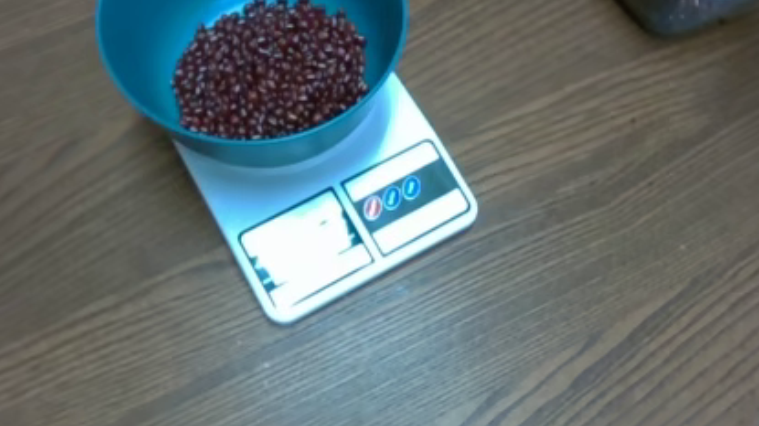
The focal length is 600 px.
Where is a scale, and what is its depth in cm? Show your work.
Position in the image: (326, 218)
Edge pixels: (225, 237), (431, 128)
Apparent size = √((431 - 225)² + (237 - 128)²) = 233 px
Real size ≈ 15.1 cm
Depth = focal length · real size / apparent size = 600 · 15.1 / 233 = 38.9 cm
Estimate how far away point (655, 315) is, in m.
0.39
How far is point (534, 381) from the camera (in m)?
0.37
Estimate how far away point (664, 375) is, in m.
0.37
